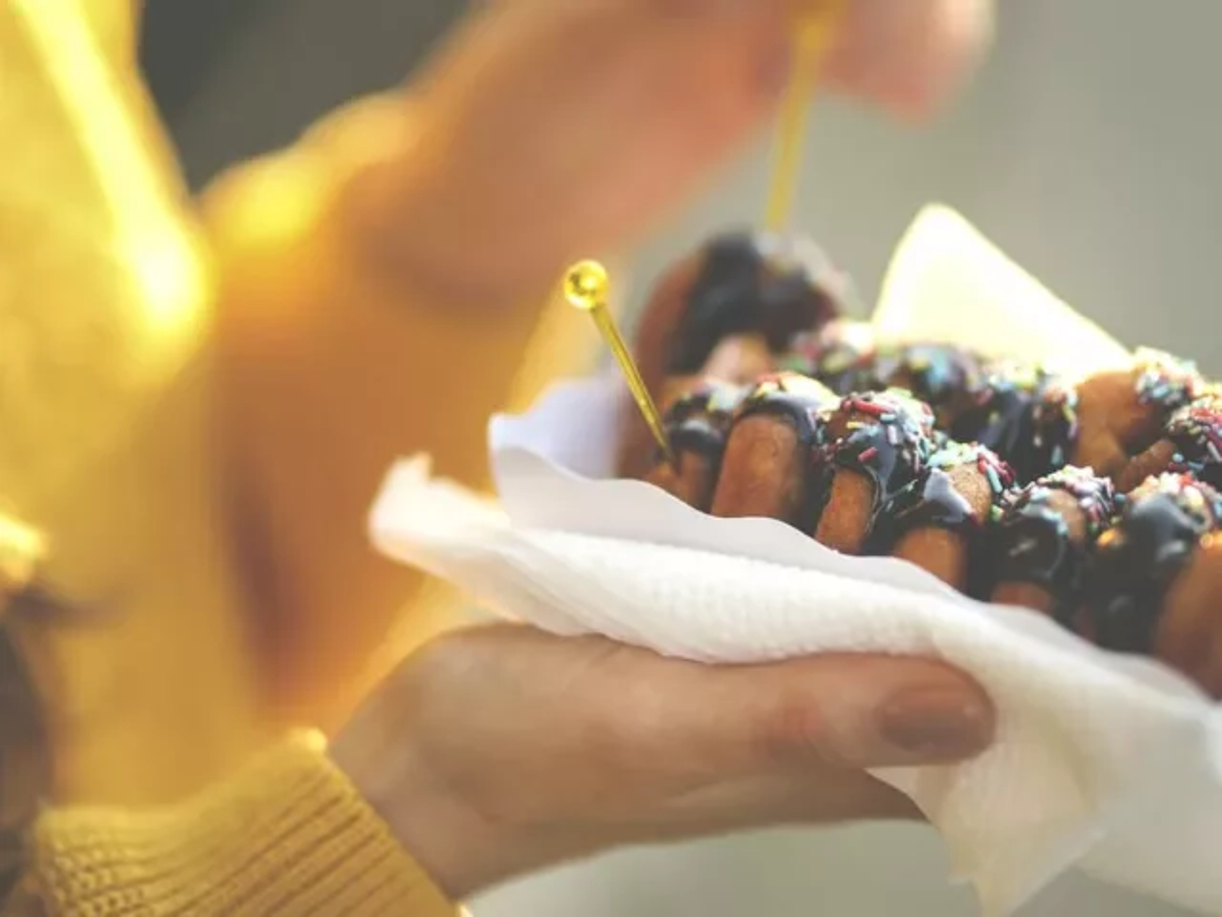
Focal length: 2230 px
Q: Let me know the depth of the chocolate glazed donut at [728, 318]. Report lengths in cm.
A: Around 43 centimetres.
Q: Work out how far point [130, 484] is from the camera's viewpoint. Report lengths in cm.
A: 51 centimetres, roughly.
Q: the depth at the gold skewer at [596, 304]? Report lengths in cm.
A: Somewhere near 38 centimetres.
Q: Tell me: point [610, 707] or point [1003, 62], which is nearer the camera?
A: Going with point [610, 707].
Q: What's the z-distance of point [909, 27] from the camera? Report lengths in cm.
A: Depth: 52 centimetres.
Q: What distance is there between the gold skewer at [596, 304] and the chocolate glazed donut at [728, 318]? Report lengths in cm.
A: ~6 centimetres
